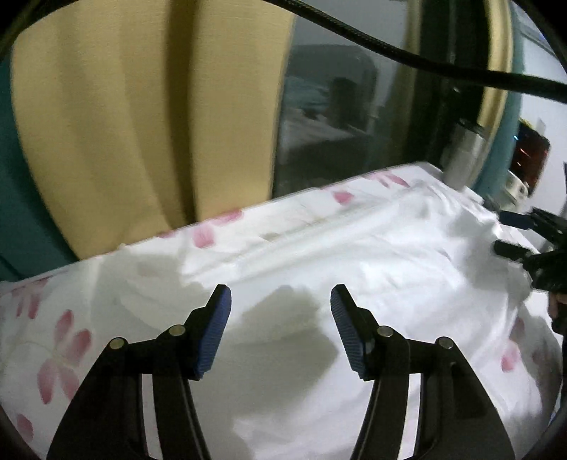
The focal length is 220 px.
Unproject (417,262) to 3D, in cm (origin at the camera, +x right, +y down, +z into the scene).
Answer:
(15.3, 3.3, 21.1)

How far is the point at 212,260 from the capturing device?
211 mm

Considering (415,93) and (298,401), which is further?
(415,93)

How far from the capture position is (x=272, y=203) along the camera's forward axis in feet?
0.96

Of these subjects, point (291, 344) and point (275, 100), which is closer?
point (291, 344)

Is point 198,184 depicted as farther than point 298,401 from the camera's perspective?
Yes

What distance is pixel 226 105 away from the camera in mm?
170

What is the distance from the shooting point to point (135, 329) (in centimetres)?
14.0

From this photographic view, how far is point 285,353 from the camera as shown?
13.9 centimetres

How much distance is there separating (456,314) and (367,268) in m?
0.11

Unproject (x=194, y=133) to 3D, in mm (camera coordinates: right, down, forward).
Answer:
(-79, -91, 174)

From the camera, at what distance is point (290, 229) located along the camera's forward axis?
25.4 centimetres

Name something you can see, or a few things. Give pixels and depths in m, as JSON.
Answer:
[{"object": "white garment", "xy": [354, 255], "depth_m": 0.225}]

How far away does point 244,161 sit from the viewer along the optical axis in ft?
0.76

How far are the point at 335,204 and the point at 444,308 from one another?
19.6 centimetres

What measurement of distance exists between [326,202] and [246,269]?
0.15m

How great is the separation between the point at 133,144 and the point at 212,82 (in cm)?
8.5

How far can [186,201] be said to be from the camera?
232 mm
